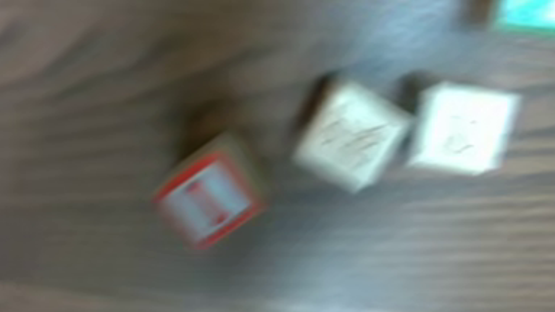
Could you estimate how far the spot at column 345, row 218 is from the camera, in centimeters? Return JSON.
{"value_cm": 21.2}

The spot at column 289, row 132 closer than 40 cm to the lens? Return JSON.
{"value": true}

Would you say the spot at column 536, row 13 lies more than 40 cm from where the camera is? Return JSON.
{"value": false}

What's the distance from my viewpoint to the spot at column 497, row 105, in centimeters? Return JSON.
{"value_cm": 16.4}

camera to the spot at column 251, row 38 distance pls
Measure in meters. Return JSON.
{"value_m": 0.193}

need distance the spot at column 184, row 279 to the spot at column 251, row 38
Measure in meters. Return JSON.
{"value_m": 0.116}

